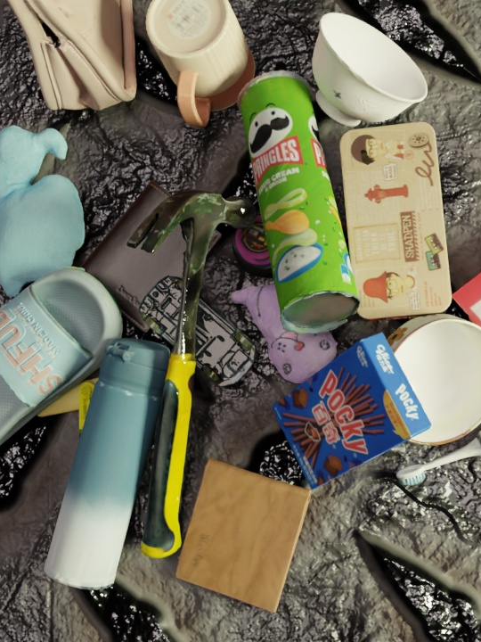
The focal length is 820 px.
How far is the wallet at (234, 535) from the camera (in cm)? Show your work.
Edges: (260, 474), (224, 594)
Physical size parallel to the image plane: about 11.4 cm
Size in the image = sqrt((260 - 224)^2 + (594 - 474)^2) = 125 px
Distance from the camera = focal length * physical size / size in the image = 820 * 11.4 / 125 = 74.8 cm
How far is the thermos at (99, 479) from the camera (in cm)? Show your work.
Edges: (142, 340), (75, 587)
Physical size parallel to the image plane: about 22.9 cm
Size in the image = sqrt((142 - 75)^2 + (587 - 340)^2) = 256 px
Distance from the camera = focal length * physical size / size in the image = 820 * 22.9 / 256 = 73.4 cm
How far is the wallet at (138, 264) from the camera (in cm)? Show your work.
Edges: (169, 194), (101, 281)
Physical size parallel to the image plane: about 10.8 cm
Size in the image = sqrt((169 - 101)^2 + (281 - 194)^2) = 110 px
Distance from the camera = focal length * physical size / size in the image = 820 * 10.8 / 110 = 80.5 cm
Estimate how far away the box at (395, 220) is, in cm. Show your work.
Edges: (387, 124), (407, 316)
Physical size parallel to the image plane: about 17.5 cm
Size in the image = sqrt((407 - 387)^2 + (316 - 124)^2) = 193 px
Distance from the camera = focal length * physical size / size in the image = 820 * 17.5 / 193 = 74.4 cm
